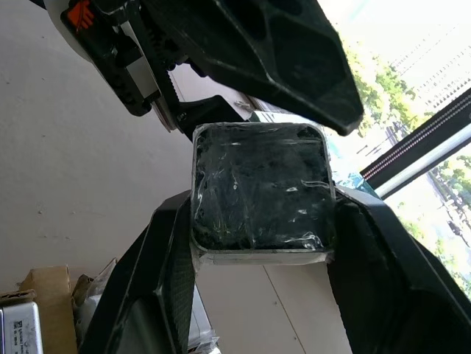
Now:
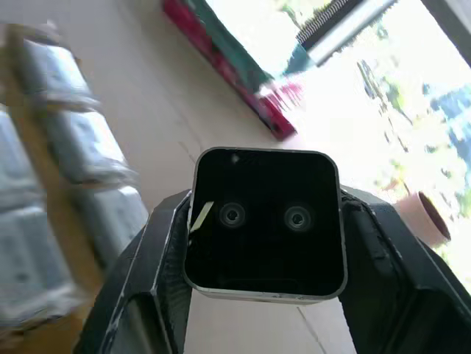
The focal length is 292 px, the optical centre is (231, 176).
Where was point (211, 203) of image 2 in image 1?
moved
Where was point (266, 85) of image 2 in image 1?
hidden
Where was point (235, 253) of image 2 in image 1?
moved
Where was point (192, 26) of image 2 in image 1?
hidden
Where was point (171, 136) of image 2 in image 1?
[281, 313]
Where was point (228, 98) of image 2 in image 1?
hidden
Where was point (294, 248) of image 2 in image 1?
moved
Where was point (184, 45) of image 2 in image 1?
hidden
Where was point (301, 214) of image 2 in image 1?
moved
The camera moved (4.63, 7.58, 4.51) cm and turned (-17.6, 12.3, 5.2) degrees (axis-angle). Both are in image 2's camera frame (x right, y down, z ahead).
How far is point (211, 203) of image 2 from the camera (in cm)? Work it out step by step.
In image 1: it moved, so can't triangulate
Depth ≈ 8.2 cm
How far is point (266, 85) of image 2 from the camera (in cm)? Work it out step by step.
In image 1: hidden, so can't triangulate
Depth ≈ 35.3 cm
